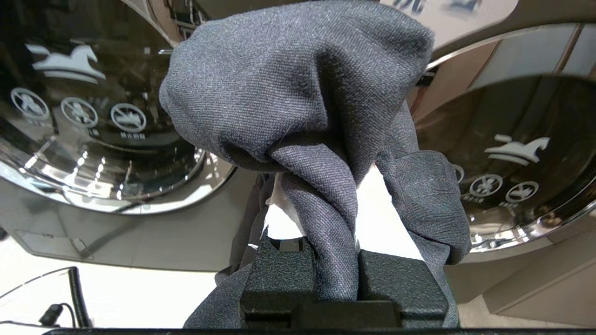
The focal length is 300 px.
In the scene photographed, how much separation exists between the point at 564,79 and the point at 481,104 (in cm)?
10.1

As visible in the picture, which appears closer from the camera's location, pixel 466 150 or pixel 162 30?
pixel 162 30

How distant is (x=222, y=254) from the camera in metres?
0.805

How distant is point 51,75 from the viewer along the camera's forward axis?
1.431 feet

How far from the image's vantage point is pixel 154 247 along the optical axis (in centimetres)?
76.9

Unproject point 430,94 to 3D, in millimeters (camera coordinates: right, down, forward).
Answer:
(182, -99, 414)

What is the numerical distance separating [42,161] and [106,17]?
340mm

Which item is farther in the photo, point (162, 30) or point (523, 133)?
point (523, 133)

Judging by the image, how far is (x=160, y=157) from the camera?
0.558 metres

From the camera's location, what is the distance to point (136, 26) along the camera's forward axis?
0.388 meters

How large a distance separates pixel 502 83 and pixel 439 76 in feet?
0.288

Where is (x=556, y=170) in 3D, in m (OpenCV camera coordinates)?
(0.447, 0.009, 0.516)

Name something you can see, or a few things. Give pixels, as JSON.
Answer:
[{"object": "grey garment", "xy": [298, 106]}]

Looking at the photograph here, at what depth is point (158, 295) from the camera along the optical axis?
0.819 metres

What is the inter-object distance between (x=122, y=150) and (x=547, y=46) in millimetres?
660

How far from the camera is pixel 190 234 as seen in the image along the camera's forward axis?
2.391 ft

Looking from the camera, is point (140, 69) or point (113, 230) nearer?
point (140, 69)

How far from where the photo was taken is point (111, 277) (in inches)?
32.60
